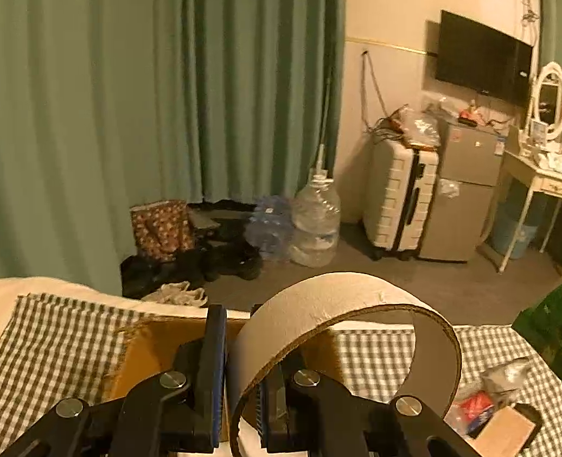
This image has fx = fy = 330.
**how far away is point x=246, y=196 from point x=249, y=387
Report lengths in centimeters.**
214 centimeters

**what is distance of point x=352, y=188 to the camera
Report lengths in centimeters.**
208 centimeters

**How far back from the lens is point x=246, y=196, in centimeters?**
219 centimeters

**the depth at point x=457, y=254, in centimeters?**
182 centimeters

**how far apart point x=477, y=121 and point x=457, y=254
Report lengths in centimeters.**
78 centimeters

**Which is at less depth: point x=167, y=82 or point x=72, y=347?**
point x=72, y=347

